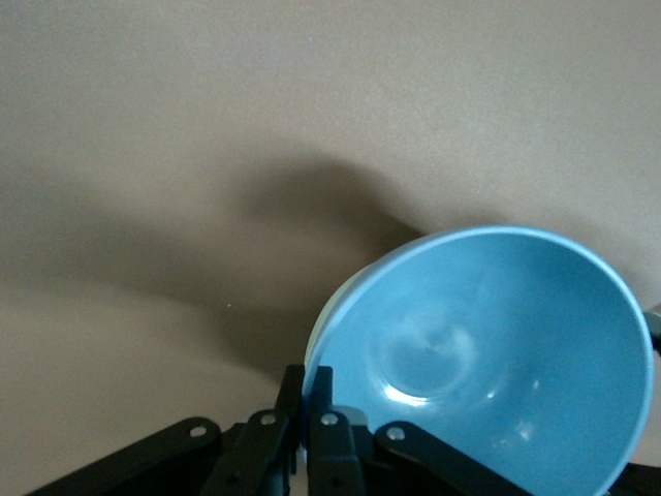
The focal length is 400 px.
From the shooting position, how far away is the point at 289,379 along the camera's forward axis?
147mm

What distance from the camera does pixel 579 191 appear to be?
239mm

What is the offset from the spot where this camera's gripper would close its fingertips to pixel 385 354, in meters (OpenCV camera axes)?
(0.036, -0.011, 0.035)

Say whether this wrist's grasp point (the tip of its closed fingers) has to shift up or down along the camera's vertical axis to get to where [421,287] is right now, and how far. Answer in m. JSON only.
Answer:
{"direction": "up", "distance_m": 0.046}

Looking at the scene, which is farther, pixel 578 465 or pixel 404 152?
pixel 404 152

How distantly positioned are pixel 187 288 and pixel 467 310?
0.143 metres

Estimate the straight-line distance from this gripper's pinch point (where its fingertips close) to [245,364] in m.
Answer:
0.084

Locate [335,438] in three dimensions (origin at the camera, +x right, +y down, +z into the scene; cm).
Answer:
(0.0, 5.1, 10.8)

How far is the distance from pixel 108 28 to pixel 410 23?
5.17 inches

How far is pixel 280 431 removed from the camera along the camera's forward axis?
0.370 ft

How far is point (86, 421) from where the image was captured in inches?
9.06

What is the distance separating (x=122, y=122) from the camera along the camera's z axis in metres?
0.177

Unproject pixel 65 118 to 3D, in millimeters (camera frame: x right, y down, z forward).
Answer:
(-117, -58, 172)

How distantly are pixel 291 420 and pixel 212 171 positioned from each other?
4.84 inches

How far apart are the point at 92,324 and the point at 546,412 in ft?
0.747

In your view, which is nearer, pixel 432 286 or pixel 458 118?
pixel 432 286

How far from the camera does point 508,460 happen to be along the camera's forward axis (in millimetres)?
181

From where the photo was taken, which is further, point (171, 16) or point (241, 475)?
point (171, 16)

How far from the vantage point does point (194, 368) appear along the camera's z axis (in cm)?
23.1

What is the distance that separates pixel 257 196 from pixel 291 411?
0.365 ft

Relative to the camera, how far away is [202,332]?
0.224 metres

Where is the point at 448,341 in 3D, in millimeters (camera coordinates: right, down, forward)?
(57, 44, 198)

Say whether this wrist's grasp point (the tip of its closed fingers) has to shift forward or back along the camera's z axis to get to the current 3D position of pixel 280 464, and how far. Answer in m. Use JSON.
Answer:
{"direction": "back", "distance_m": 0.055}

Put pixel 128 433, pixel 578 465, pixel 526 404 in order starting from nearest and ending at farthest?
pixel 578 465, pixel 526 404, pixel 128 433

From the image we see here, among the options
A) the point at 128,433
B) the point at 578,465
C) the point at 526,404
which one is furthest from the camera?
the point at 128,433

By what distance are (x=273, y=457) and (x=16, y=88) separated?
0.180 metres

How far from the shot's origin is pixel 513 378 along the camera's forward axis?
7.52 inches
